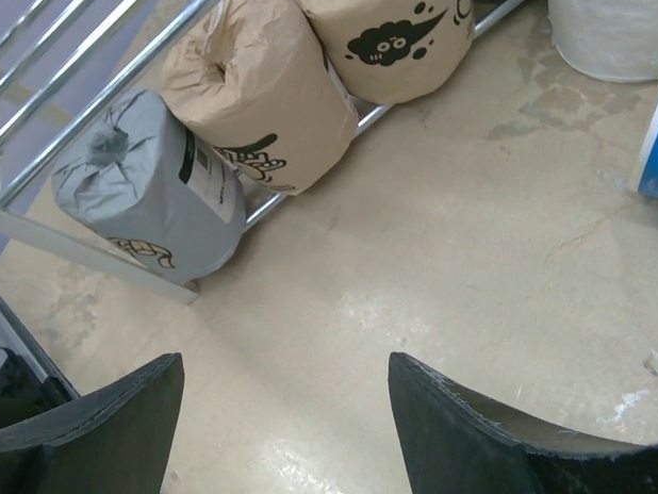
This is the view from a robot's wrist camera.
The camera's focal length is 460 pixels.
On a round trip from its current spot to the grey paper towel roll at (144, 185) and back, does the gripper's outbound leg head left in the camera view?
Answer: yes
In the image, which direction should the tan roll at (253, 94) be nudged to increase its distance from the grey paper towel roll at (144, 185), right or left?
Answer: right
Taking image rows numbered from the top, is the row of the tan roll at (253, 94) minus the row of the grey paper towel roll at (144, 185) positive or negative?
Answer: negative
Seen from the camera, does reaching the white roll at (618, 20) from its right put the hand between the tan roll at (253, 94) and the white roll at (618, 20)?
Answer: no
